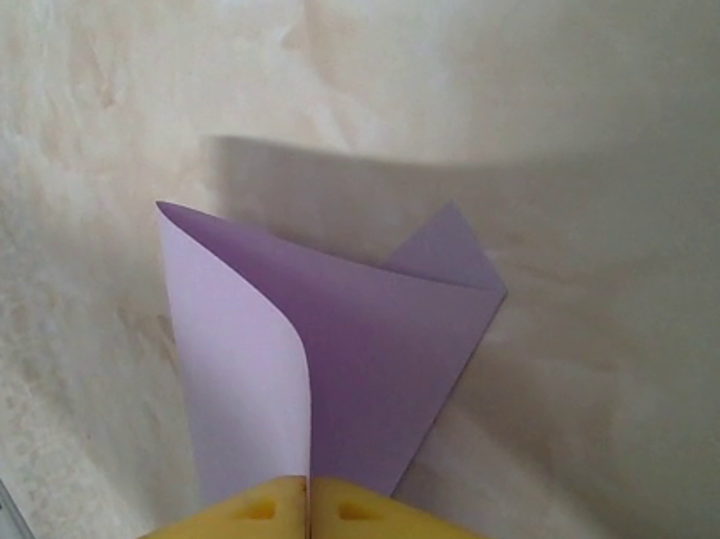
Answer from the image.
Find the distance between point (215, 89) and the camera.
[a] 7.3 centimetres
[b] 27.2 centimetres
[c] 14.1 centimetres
[c] 14.1 centimetres
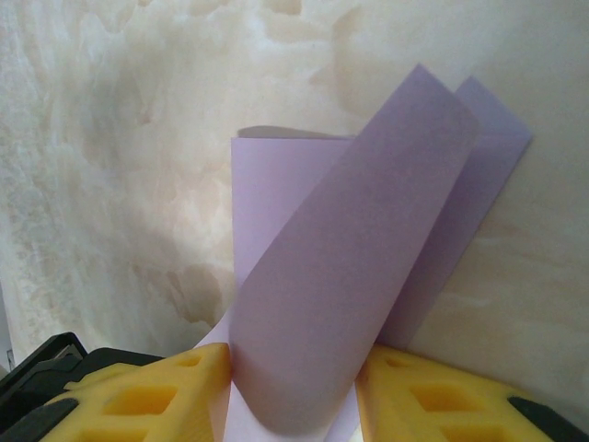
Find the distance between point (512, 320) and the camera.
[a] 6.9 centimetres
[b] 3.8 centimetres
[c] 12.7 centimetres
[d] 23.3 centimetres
[a] 6.9 centimetres
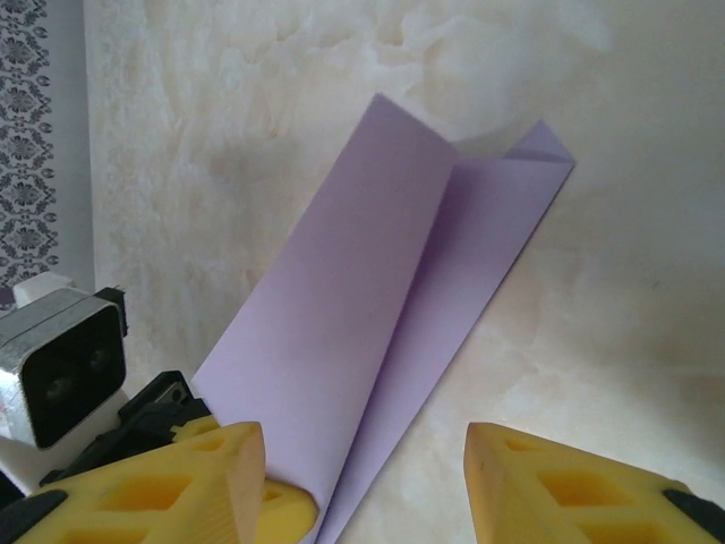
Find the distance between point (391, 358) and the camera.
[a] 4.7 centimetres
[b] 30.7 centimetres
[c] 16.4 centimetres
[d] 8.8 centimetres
[c] 16.4 centimetres
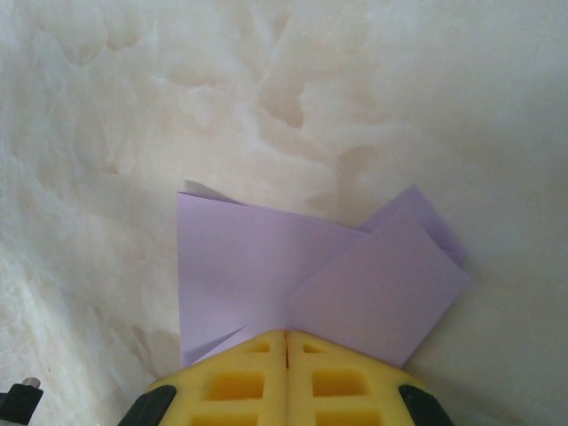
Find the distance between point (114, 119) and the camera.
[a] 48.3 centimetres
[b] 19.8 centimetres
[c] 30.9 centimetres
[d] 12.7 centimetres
[d] 12.7 centimetres
